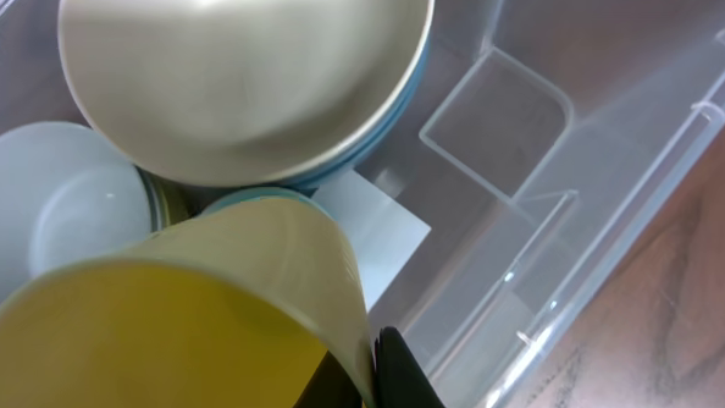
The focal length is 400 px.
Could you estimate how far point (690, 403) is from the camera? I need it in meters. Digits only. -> 0.215
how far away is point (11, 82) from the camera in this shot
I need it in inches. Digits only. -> 11.3
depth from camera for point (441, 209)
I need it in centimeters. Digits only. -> 24.3
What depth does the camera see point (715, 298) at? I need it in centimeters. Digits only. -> 22.1
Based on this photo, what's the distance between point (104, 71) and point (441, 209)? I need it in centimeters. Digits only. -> 19.0
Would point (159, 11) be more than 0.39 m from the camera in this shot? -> no
